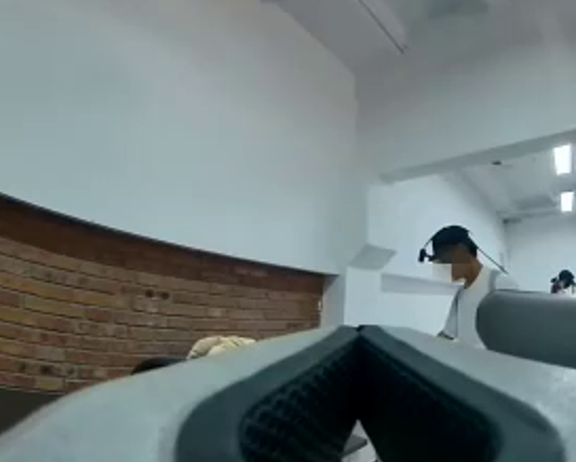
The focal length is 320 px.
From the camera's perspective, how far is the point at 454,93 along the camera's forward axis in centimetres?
183.3

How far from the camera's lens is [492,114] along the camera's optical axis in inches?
63.89

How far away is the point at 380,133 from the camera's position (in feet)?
7.477

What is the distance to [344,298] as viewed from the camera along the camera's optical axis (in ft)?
6.911

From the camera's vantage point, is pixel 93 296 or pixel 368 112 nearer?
pixel 93 296

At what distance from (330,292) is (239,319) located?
697 millimetres

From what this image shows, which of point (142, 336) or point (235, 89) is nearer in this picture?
point (142, 336)

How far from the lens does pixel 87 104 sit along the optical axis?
1187 mm

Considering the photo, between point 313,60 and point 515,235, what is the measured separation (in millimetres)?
5899

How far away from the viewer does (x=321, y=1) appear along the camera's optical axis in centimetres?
184.3

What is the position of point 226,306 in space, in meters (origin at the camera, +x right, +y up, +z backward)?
(-0.328, -0.405, -1.738)

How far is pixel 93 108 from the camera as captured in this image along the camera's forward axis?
120.6cm

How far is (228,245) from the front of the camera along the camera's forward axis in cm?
164.4

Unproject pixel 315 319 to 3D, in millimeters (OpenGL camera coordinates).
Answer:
(174, -606, -2172)

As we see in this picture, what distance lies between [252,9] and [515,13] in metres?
1.838

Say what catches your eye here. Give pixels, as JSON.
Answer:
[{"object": "clothing", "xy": [218, 349]}]

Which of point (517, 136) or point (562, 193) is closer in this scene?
point (517, 136)

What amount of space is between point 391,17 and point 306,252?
1.859 meters
